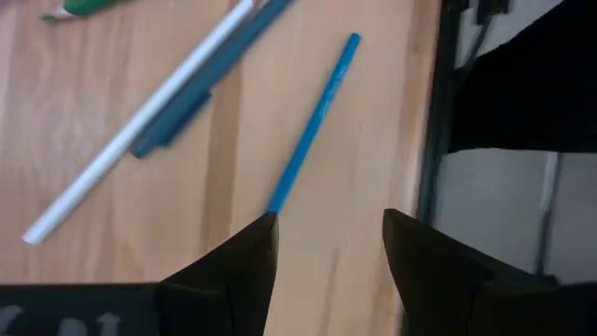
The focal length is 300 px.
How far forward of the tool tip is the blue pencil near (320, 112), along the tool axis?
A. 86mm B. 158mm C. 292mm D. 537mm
A
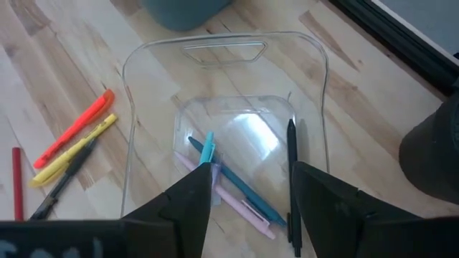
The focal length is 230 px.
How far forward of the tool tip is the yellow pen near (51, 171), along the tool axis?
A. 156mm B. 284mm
A
